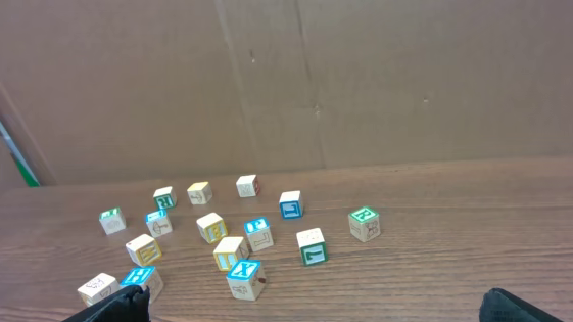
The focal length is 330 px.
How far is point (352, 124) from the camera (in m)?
0.604
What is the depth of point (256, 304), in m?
0.353
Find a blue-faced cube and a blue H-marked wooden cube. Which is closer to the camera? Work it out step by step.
Blue-faced cube: pixel (245, 277), depth ≈ 35.0 cm
Blue H-marked wooden cube: pixel (290, 202), depth ≈ 48.8 cm
Comparison: 35.0 < 48.8
Answer: blue-faced cube
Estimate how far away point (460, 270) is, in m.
0.348
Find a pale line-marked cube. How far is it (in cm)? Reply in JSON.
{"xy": [99, 287], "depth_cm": 37.4}
